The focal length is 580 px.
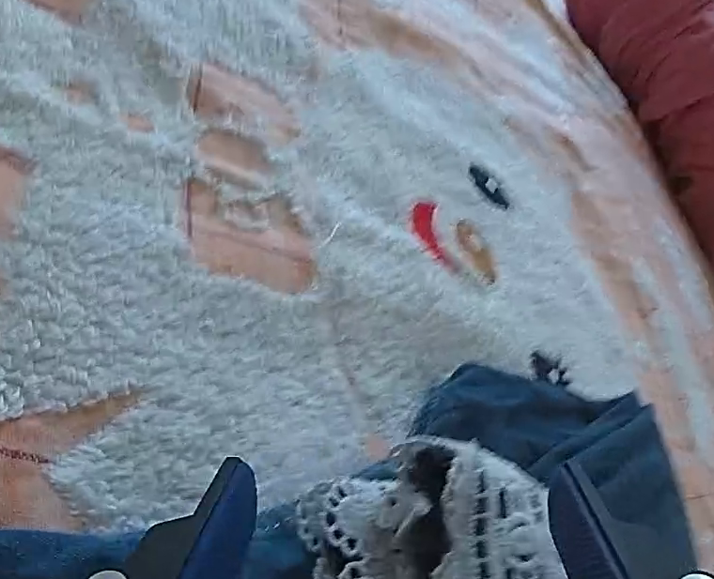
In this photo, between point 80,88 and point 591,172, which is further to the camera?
point 591,172

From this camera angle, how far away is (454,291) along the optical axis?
0.773ft

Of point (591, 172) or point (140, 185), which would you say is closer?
point (140, 185)

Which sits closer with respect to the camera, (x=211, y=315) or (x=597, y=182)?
(x=211, y=315)

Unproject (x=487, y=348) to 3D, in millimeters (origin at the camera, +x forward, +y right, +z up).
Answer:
(228, 52, -24)

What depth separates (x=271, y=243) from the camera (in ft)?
0.603

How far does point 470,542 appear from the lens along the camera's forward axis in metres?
0.112

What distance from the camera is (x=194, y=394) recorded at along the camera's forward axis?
139 millimetres

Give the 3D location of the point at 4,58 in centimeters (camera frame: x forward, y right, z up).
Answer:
(14.3, -10.9, 7.2)

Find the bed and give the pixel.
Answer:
(32, 87)

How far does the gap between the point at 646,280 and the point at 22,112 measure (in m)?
0.458

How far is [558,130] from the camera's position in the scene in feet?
1.527

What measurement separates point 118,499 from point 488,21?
1.671 ft

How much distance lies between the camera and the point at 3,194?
0.418ft

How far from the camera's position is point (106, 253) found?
0.142 meters

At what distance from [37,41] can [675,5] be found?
85.1 centimetres

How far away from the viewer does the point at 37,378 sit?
11.3 cm

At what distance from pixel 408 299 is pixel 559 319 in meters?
0.114
